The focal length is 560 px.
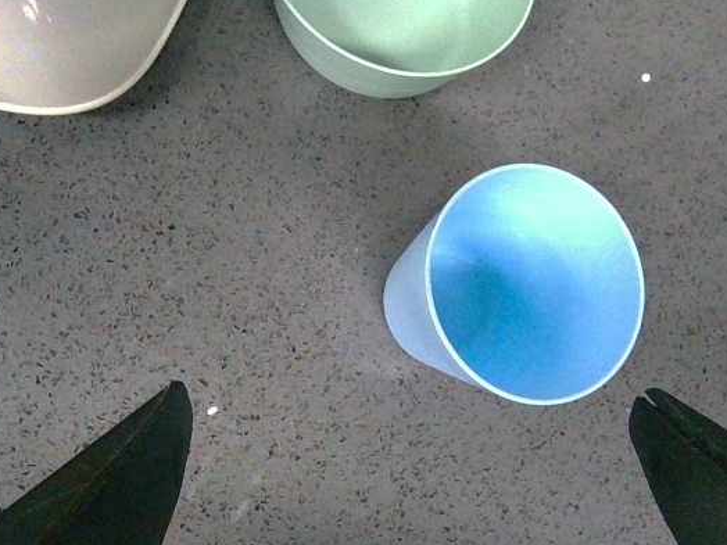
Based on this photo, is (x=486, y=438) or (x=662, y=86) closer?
(x=486, y=438)

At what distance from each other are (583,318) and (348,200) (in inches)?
4.40

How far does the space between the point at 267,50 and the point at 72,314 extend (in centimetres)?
14.2

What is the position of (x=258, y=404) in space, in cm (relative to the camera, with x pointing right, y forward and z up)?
(-4.3, 22.5, -5.4)

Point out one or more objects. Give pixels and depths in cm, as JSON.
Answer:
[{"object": "green bowl", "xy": [401, 11], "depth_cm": 27.2}]

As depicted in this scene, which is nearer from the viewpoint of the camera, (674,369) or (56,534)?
(56,534)

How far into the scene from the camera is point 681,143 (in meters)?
0.310

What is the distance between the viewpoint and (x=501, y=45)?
0.767ft

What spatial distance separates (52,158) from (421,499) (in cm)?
20.8

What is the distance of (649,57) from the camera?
1.035 ft

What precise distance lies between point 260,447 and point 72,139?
14.7 cm

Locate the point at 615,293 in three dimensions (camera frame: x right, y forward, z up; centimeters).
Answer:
(8.6, 18.9, -0.7)

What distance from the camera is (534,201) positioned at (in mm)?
201

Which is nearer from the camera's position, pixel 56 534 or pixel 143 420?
pixel 56 534

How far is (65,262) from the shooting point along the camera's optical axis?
21.6 cm

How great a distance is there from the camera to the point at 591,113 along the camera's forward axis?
11.70 inches

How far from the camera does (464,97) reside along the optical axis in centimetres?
27.7

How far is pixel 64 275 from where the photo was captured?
21.5cm
